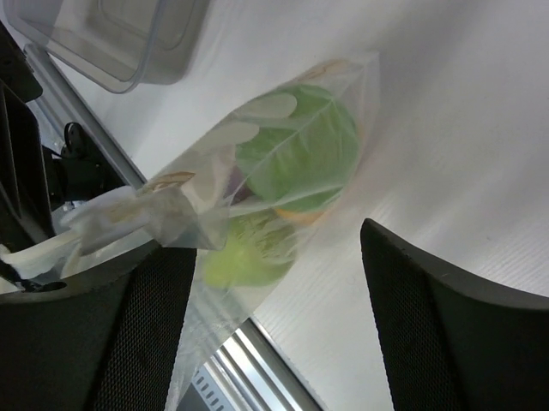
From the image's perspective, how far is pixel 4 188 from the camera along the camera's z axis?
11.4 cm

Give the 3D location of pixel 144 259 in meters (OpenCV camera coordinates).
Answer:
(-0.040, 0.016, 0.100)

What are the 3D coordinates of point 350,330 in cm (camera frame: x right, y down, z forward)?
(7.5, 12.7, 34.7)

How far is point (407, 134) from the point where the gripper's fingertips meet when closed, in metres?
0.212

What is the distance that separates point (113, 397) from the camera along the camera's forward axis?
0.279 feet

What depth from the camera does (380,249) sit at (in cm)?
12.7

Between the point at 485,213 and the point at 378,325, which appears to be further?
the point at 485,213

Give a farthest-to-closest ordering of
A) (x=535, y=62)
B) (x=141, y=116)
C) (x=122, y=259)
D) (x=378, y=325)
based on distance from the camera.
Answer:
(x=141, y=116) → (x=535, y=62) → (x=378, y=325) → (x=122, y=259)

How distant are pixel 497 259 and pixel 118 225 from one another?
29.3cm

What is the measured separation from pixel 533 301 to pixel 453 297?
1.8cm

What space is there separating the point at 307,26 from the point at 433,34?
123mm

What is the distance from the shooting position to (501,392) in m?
0.061

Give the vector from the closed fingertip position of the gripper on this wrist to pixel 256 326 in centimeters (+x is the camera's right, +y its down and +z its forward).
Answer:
(-2.6, 12.8, 25.9)

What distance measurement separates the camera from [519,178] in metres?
0.266

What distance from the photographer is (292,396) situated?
0.390 m

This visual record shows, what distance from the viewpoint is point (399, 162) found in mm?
309

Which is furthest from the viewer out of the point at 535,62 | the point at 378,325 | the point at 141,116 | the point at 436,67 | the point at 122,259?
the point at 141,116

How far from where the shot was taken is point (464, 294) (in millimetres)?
76

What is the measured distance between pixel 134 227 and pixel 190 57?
37.4 centimetres

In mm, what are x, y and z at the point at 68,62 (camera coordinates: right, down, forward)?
(-257, -177, 405)

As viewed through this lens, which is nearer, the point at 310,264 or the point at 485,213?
the point at 485,213

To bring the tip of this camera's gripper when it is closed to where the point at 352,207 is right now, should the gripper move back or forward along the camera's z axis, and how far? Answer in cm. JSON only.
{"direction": "forward", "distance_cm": 18.5}

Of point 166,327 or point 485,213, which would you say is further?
point 485,213

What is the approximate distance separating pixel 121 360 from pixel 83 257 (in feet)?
0.123

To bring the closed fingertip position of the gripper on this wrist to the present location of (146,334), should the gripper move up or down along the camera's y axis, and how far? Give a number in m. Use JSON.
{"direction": "down", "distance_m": 0.020}

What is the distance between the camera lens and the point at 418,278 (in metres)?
0.091

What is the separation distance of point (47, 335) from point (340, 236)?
0.305 metres
